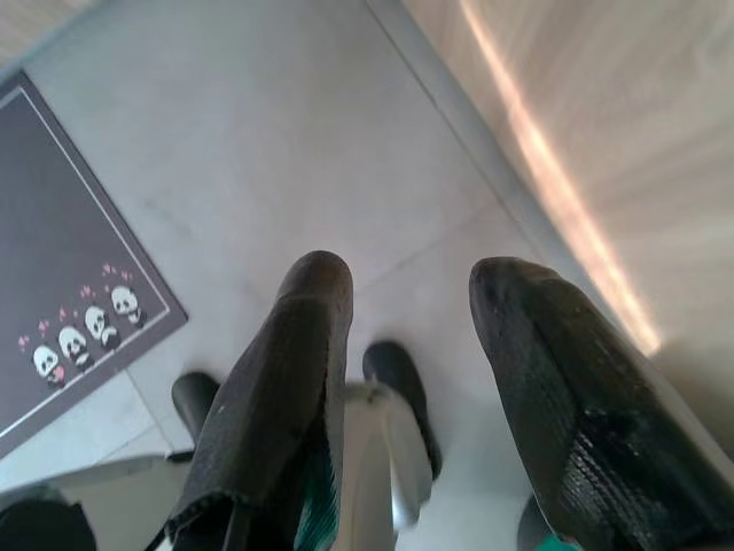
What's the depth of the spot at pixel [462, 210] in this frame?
I'd say 0.622 meters.
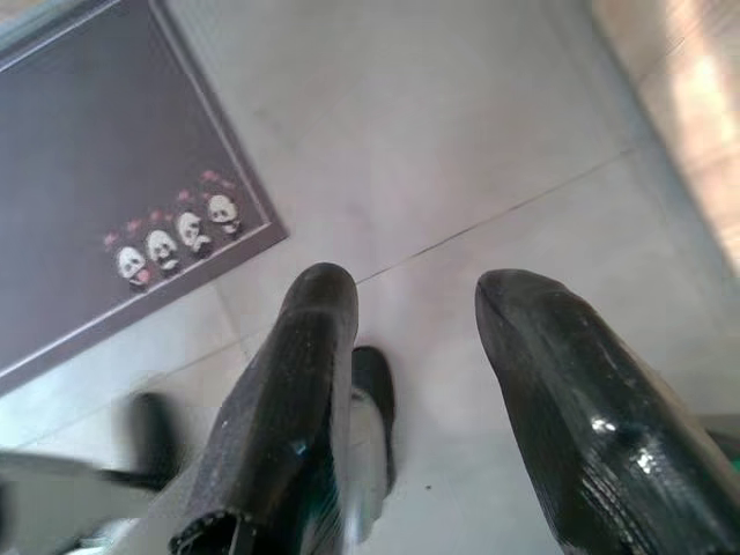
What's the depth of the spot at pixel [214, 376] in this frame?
I'd say 0.635 meters.
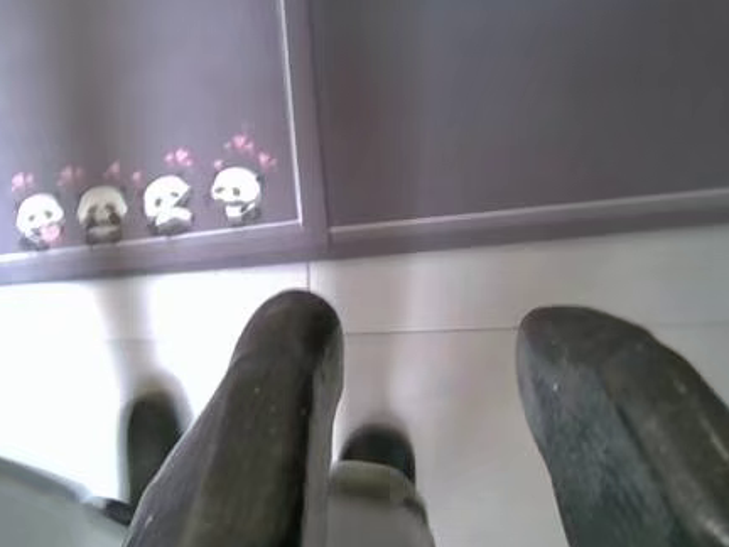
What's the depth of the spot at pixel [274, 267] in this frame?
I'd say 0.620 meters.
